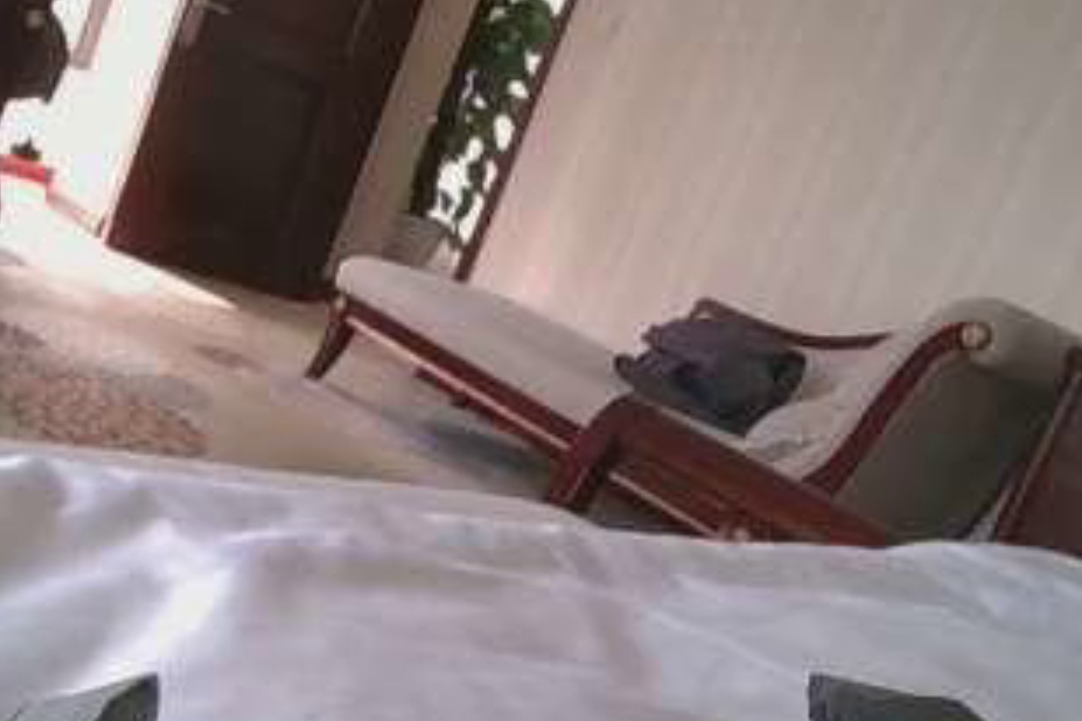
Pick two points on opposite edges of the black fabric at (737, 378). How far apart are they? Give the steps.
Physical size ≈ 37.2 cm
Endpoints: (647, 342), (787, 398)
Size in pixels = √((787 - 647)² + (398 - 342)²) = 151 px
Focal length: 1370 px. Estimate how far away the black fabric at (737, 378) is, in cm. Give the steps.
Depth = focal length × physical size / size in pixels = 1370 × 37.2 / 151 = 337.5 cm
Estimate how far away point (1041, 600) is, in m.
1.117
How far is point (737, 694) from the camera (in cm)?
60.9
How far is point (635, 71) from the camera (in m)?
4.294
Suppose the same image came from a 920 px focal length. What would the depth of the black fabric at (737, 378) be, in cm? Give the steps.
Depth = focal length × physical size / size in pixels = 920 × 37.2 / 151 = 226.6 cm
